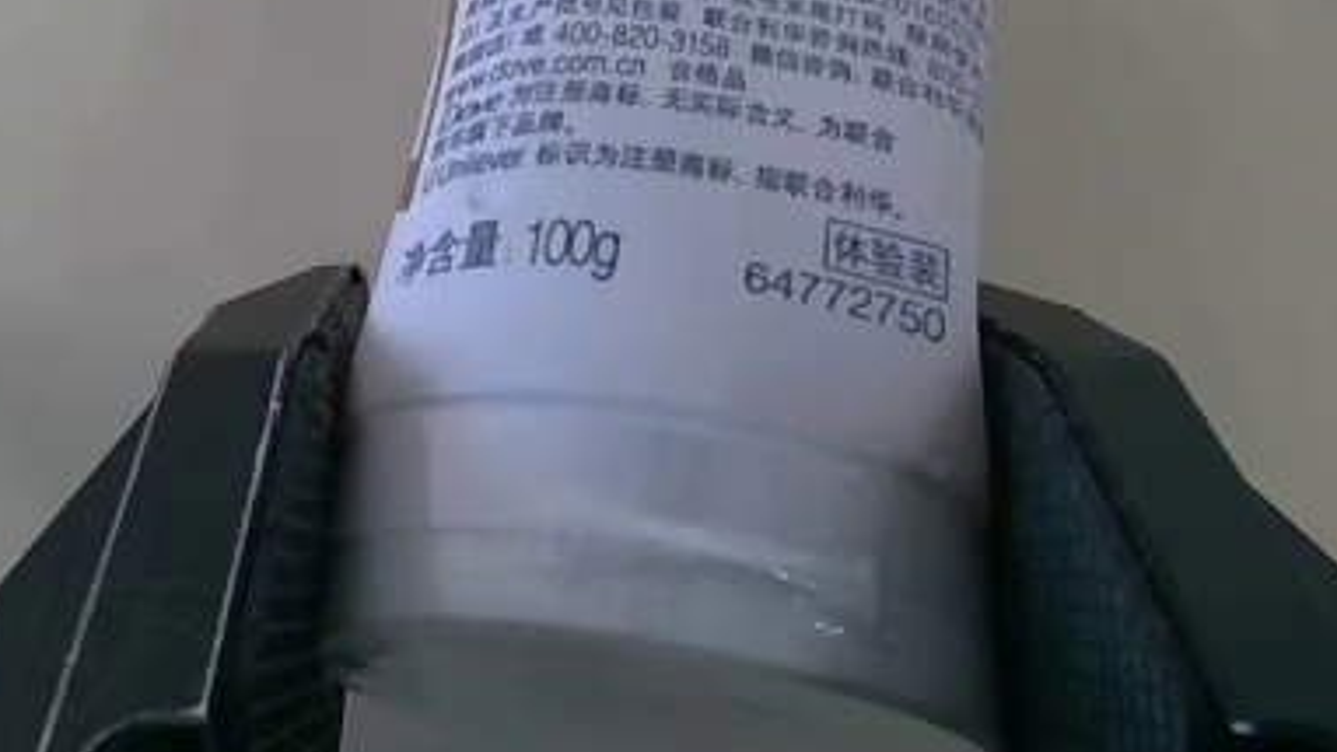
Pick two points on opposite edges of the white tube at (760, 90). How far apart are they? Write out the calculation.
Actual size ≈ 3.6 cm
Endpoints: (431, 77), (980, 100)
Size in the image = √((980 - 431)² + (100 - 77)²) = 549 px
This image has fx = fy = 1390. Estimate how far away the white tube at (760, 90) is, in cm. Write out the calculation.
Depth = focal length · actual size / size in the image = 1390 · 3.6 / 549 = 9.1 cm
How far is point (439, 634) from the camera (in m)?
0.071
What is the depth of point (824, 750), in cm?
7.6
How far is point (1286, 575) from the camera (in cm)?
6.2
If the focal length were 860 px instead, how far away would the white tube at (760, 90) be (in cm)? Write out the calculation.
Depth = focal length · actual size / size in the image = 860 · 3.6 / 549 = 5.6 cm
